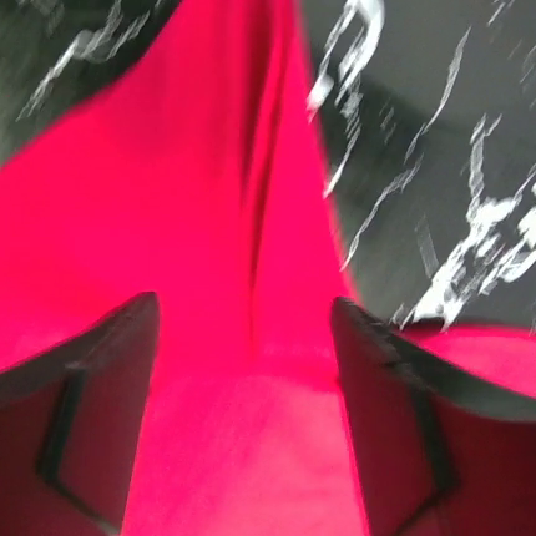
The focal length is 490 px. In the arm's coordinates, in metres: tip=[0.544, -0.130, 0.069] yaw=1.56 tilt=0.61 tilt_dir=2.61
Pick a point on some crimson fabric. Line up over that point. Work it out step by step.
Crimson fabric: at (172, 187)
Spot straight below the gripper: (204, 248)
Offset right in the picture ≈ -0.012 m
Offset up in the picture ≈ 0.026 m
Picture right, in the arm's axes = (cos(yaw), sin(yaw)) = (cos(1.56), sin(1.56)) = (0.011, 1.000)
Picture up, in the arm's axes = (-sin(yaw), cos(yaw)) = (-1.000, 0.011)
Move = offset right × picture right + offset up × picture up = -0.012 × (0.011, 1.000) + 0.026 × (-1.000, 0.011) = (-0.026, -0.012) m
Goal = tip + move = (0.544, -0.130) + (-0.026, -0.012) = (0.518, -0.142) m
Length of the move = √((-0.026)² + (-0.012)²) = 0.029 m
Lined up before moving (within 0.02 m)? 0.029 ≥ 0.02, so no
